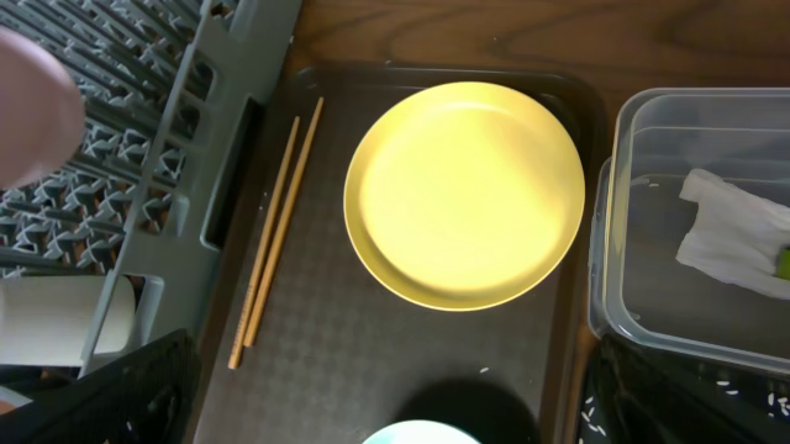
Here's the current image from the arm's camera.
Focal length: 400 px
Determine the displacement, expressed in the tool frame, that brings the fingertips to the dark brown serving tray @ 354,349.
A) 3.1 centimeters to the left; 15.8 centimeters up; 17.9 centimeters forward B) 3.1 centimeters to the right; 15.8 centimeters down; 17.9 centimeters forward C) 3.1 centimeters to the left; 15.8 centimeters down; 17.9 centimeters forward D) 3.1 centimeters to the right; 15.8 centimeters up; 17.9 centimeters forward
C)
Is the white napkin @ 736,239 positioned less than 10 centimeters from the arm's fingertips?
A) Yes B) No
B)
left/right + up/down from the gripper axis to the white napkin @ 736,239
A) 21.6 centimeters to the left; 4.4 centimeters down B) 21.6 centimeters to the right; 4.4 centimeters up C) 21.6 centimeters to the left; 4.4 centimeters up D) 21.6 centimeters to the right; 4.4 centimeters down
D)
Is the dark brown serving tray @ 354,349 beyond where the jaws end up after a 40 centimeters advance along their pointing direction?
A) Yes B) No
B)
